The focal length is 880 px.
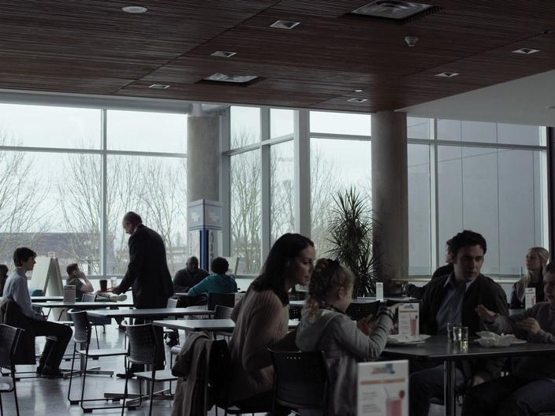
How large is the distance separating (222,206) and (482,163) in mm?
5062

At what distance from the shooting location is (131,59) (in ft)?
27.8

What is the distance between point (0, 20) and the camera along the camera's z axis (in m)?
6.91

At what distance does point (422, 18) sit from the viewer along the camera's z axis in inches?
279

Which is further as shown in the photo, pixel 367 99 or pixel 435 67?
pixel 367 99

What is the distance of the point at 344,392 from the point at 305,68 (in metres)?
5.58

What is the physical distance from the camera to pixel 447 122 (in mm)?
16761

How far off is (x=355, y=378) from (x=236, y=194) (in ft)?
45.3

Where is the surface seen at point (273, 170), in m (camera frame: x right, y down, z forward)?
(-0.08, -0.69, 16.13)

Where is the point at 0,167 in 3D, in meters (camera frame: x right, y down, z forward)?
(-5.14, -0.75, 16.17)

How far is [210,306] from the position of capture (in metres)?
9.46

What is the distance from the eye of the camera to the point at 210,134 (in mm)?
17649

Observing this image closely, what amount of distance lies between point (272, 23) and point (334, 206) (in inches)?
323

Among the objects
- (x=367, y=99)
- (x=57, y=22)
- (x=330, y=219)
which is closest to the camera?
(x=57, y=22)

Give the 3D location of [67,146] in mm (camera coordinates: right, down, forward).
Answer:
(-4018, -1169, 16717)

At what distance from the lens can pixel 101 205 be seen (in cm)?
1699

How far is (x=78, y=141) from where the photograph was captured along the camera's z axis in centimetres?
1682

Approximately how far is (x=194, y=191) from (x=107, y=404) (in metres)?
10.4

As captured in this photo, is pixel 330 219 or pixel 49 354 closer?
pixel 49 354

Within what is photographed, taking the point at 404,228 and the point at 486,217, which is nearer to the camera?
the point at 404,228

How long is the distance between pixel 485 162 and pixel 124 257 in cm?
718

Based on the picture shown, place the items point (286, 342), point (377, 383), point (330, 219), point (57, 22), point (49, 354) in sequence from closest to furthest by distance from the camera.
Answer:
1. point (377, 383)
2. point (286, 342)
3. point (57, 22)
4. point (49, 354)
5. point (330, 219)

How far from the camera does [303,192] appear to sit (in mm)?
14340
